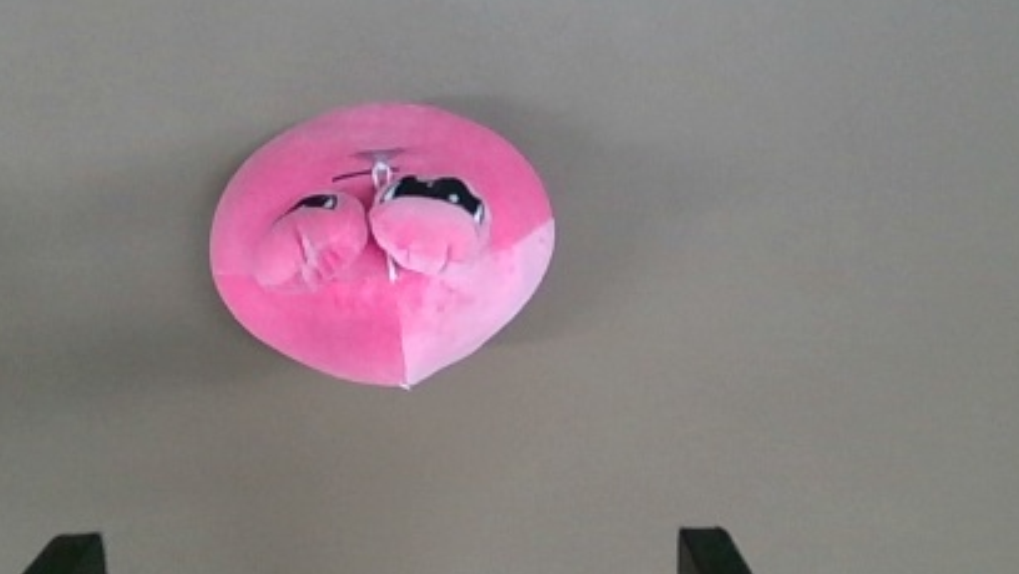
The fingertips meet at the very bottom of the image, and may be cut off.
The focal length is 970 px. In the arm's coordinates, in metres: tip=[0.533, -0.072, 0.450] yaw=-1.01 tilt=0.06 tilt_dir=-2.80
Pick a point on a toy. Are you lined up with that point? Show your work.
Toy: at (383, 233)
Where the gripper would land: (436, 222)
Offset right in the image ≈ -0.024 m
Offset up in the image ≈ -0.004 m
Image right, in the arm's axes = (cos(yaw), sin(yaw)) = (cos(-1.01), sin(-1.01)) = (0.532, -0.847)
Image up, in the arm's axes = (-sin(yaw), cos(yaw)) = (0.847, 0.532)
Move = offset right × image right + offset up × image up = -0.024 × (0.532, -0.847) + (-0.004) × (0.847, 0.532) = (-0.016, 0.018) m
Goal = tip + move = (0.533, -0.072) + (-0.016, 0.018) = (0.517, -0.054) m
Distance to move = √((-0.016)² + 0.018²) = 0.024 m
Lined up (within 0.02 m)? 0.024 ≥ 0.02, so no
